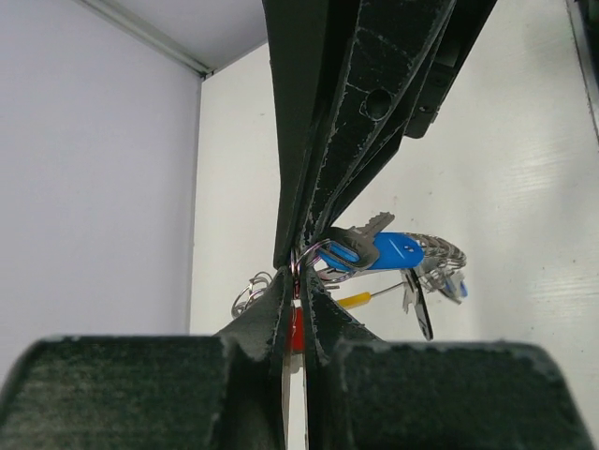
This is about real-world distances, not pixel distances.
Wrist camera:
distance between the point at (x=150, y=255) and the point at (x=453, y=127)	603 millimetres
the point at (x=135, y=97) distance from lens	775 millimetres
the point at (x=138, y=34)/the point at (x=453, y=127) farther from lens	the point at (x=138, y=34)
greater camera distance (the point at (x=504, y=220), the point at (x=227, y=270))	the point at (x=227, y=270)
the point at (x=150, y=255) depth value	747 millimetres
depth of the point at (x=61, y=247)	618 millimetres
Euclidean distance the point at (x=504, y=220) to the point at (x=135, y=97)	736 millimetres
